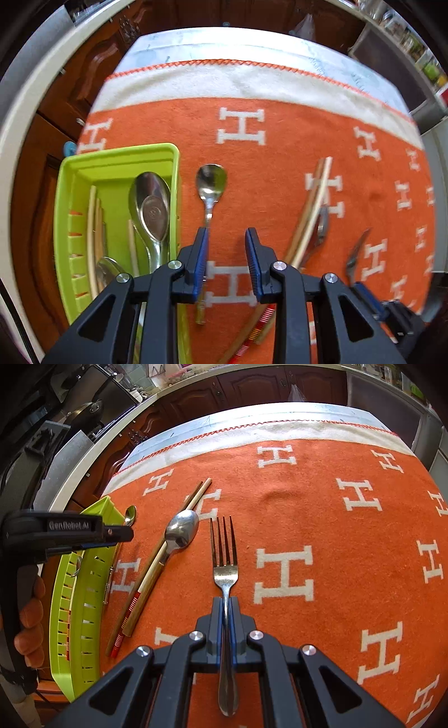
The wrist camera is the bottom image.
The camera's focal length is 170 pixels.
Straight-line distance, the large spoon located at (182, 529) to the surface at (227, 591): 8 cm.
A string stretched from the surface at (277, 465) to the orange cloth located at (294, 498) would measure 5 cm.
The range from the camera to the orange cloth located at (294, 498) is 15 cm.
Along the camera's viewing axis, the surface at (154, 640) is 14 cm out.
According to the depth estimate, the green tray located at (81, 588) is 14 cm from the camera.
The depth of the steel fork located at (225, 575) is 14 cm.
